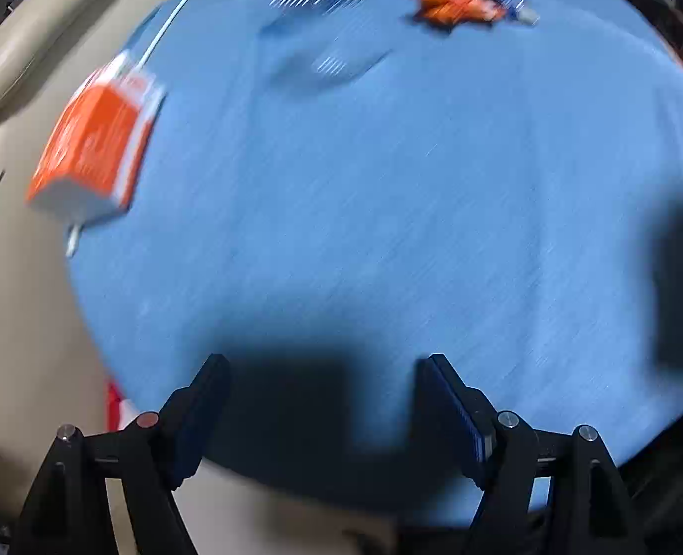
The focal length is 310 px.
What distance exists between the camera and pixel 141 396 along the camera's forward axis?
146 mm

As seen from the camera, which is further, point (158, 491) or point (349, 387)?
point (349, 387)

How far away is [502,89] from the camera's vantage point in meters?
0.136

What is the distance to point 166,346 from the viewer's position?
14.8cm

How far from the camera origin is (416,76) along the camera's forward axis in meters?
0.149

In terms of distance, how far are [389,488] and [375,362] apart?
5.9 centimetres

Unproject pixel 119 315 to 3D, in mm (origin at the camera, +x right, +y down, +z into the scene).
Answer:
(-145, 25, 162)

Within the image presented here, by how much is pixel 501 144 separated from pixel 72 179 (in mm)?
266

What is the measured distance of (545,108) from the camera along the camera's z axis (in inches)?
5.06

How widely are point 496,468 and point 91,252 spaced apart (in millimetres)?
276

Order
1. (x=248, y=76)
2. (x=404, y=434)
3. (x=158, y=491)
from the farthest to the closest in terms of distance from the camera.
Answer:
(x=248, y=76) → (x=404, y=434) → (x=158, y=491)

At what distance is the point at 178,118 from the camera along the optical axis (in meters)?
0.189

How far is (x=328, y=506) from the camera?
0.114 metres

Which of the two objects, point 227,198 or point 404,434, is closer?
point 404,434

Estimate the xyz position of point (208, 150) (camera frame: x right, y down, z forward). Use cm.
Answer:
(-8.4, -8.2, 17.1)

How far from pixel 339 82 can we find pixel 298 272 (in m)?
0.120

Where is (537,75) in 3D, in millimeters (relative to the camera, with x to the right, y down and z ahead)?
(127, -127, 133)

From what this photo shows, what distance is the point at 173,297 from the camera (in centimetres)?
15.3

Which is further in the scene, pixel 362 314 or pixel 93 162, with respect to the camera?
pixel 93 162

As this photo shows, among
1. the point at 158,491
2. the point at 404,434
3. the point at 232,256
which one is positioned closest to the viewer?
the point at 158,491

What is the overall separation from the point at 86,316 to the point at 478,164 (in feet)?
0.908

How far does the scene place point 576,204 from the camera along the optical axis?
4.58 inches

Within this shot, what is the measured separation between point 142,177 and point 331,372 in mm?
191
